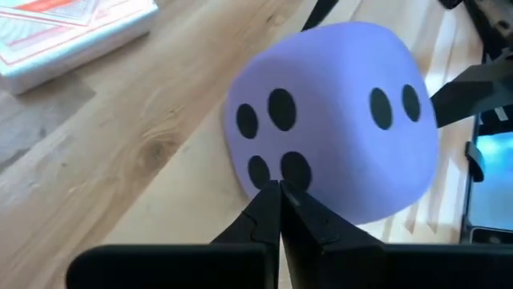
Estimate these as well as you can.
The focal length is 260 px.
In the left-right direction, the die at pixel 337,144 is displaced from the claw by 1.8 cm right.
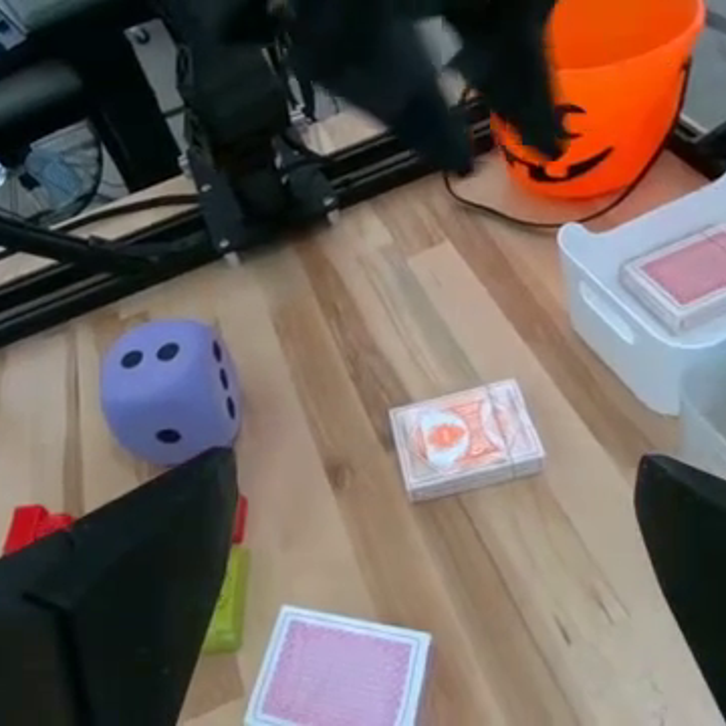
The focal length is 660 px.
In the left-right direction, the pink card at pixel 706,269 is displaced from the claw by 23.3 cm right.
